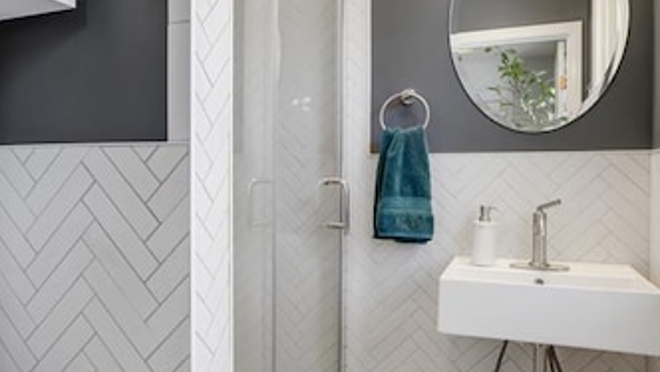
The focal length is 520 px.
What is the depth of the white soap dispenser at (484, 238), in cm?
173.7
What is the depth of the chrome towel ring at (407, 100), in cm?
193.2
